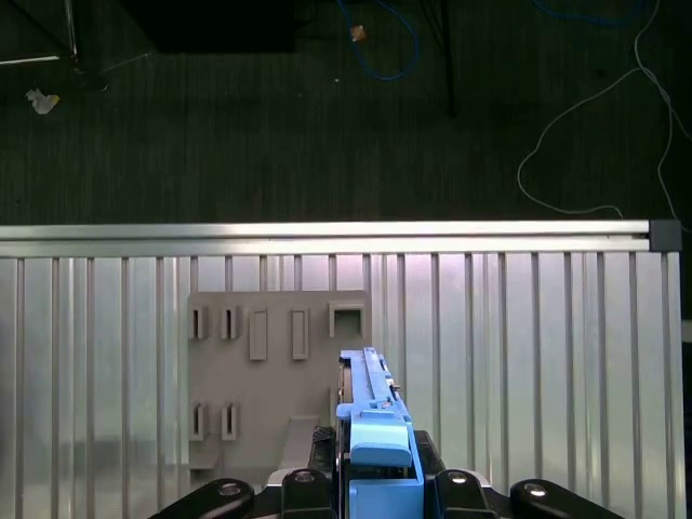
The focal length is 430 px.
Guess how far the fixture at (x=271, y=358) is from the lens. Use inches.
19 inches
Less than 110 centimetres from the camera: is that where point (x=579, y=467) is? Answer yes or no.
yes
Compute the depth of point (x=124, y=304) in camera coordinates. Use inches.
19 inches
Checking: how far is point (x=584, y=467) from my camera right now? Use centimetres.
51 centimetres
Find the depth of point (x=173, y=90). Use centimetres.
131 centimetres
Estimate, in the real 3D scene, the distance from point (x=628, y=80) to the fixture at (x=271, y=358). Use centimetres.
151 centimetres
